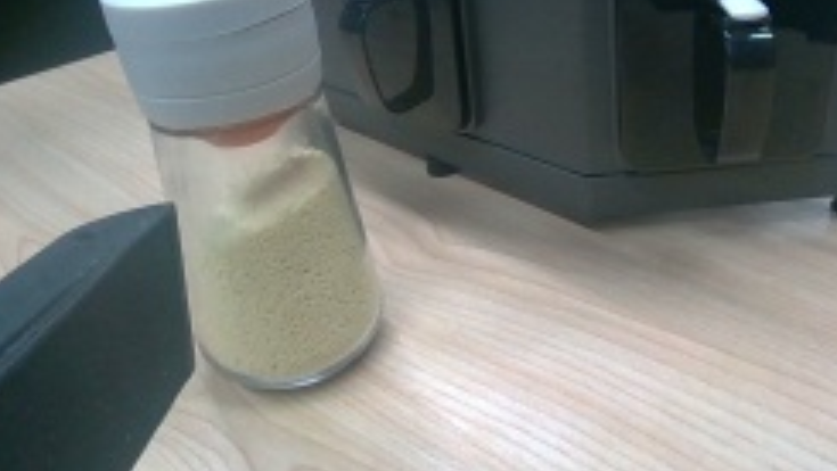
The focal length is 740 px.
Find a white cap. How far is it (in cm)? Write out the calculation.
Location: (210, 15)
Opposite edges: (122, 58), (313, 20)
Size in the image = √((313 - 122)² + (58 - 20)²) = 195 px
Real size ≈ 5.5 cm
Distance from the camera = focal length × real size / size in the image = 740 × 5.5 / 195 = 20.9 cm
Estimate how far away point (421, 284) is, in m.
0.317
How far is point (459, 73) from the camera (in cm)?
34.7
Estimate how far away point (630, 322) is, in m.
0.284
